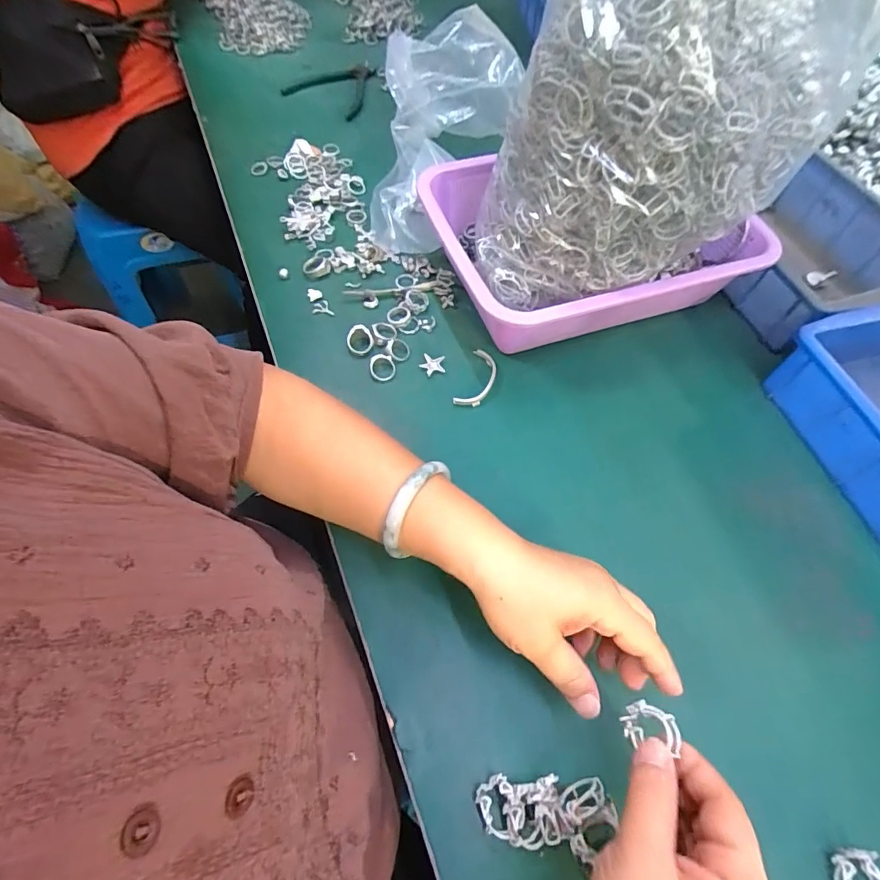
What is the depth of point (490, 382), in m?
0.438
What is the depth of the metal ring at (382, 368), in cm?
44.3
